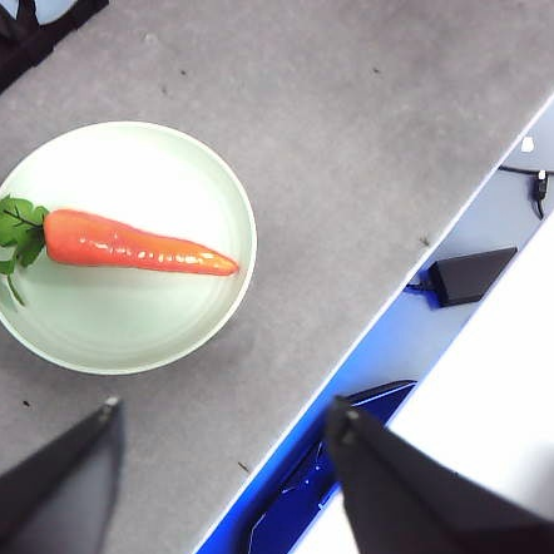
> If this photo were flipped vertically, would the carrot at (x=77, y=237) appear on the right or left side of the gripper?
left
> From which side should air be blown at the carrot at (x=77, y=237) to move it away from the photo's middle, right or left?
right
